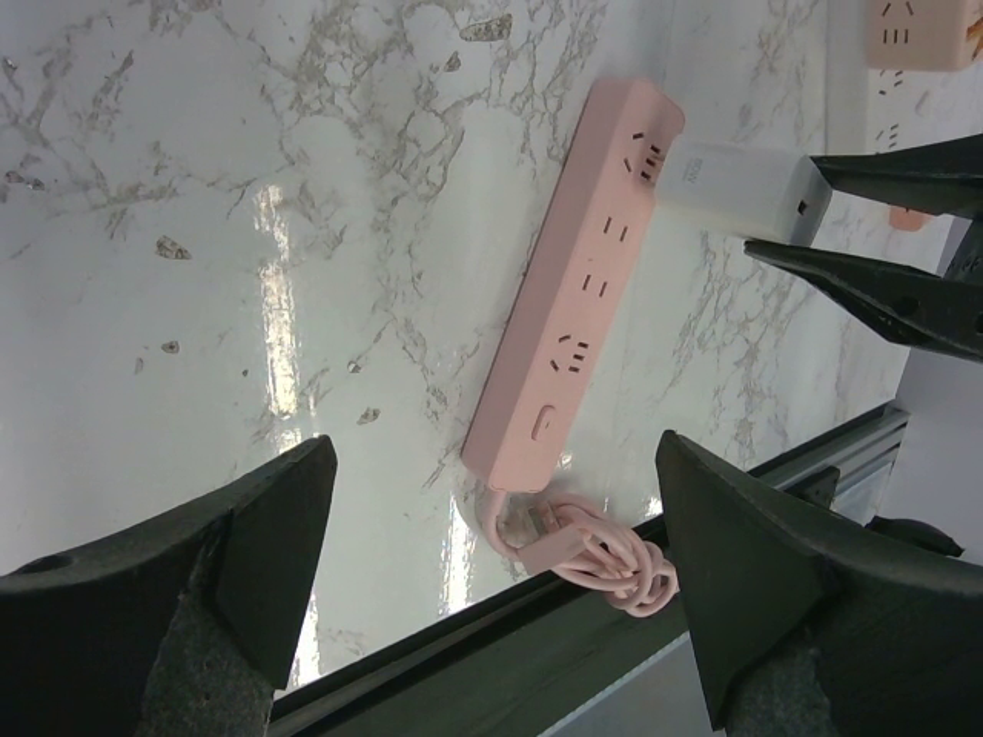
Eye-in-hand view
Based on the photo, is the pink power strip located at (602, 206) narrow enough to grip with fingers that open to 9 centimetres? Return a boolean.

True

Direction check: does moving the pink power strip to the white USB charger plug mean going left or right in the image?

Right

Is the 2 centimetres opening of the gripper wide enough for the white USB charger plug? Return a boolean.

False

